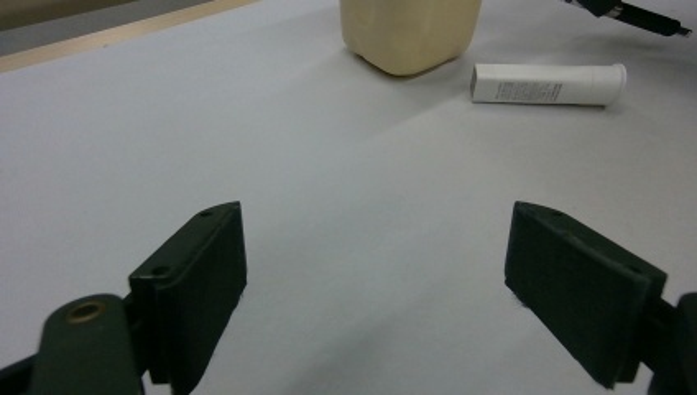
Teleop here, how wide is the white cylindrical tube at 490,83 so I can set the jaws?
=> Maybe 2.3 cm.
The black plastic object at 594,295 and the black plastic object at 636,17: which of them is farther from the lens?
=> The black plastic object at 636,17, I'd say.
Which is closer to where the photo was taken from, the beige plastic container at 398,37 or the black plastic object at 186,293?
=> The black plastic object is closer to the camera.
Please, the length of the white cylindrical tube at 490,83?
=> 9.2 cm end to end.
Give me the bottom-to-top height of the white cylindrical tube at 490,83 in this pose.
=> It stands 2.5 cm high.
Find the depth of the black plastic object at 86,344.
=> I'd say 6.4 cm.
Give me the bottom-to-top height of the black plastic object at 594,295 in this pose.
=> It's 7.6 cm tall.
